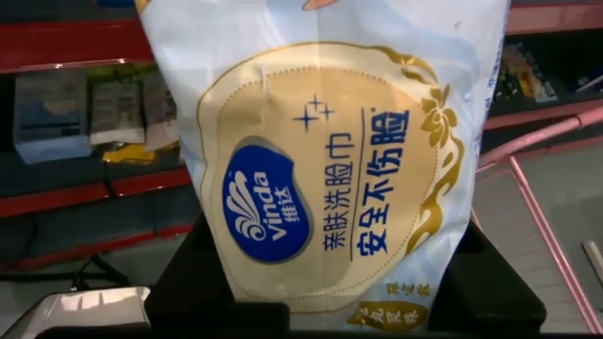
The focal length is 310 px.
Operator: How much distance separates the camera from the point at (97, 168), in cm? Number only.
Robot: 63.4
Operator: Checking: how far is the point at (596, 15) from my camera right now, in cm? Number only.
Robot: 45.8
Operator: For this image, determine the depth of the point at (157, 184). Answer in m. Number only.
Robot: 0.671
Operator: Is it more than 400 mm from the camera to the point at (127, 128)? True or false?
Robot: True
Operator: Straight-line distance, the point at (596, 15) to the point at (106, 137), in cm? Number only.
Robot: 85.6
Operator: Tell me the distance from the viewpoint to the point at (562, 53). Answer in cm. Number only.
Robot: 94.2
